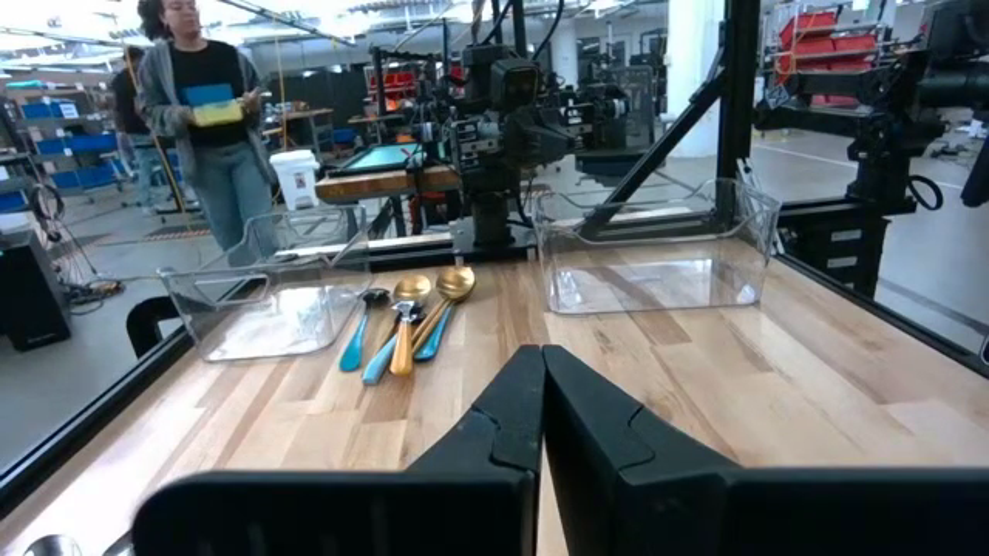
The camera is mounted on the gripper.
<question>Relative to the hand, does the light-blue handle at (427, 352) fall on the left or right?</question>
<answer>left</answer>
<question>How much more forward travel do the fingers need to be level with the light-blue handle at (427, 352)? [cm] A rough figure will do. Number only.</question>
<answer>35</answer>
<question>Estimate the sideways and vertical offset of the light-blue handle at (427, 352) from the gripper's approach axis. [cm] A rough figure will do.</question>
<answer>8 to the left, 18 down</answer>
